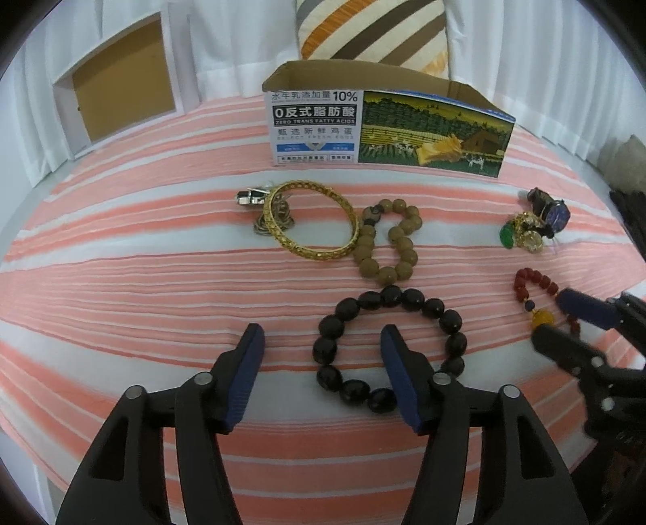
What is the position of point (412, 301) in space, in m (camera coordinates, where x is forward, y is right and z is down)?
(0.123, 0.048, 0.018)

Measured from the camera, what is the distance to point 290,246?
144 mm

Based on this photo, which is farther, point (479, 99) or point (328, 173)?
point (479, 99)

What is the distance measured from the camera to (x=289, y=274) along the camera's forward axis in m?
0.144

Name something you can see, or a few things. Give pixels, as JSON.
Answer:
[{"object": "black bead bracelet", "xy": [382, 400]}, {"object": "gold bangle", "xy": [310, 220]}, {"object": "tan bead bracelet", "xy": [387, 242]}]

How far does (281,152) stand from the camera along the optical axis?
0.725ft

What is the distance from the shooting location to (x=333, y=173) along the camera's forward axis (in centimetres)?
22.0

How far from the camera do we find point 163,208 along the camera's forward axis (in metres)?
0.193

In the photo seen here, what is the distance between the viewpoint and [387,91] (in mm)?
172

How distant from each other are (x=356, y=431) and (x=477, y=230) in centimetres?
17.4

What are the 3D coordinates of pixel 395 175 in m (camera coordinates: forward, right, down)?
(0.220, 0.071, -0.087)

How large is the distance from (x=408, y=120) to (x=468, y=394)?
0.731ft

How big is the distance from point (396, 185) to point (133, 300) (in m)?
0.230

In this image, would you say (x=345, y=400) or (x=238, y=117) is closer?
(x=345, y=400)

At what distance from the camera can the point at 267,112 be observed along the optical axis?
18.7 cm

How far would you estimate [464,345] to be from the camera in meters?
0.106

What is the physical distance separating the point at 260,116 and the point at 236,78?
0.246m
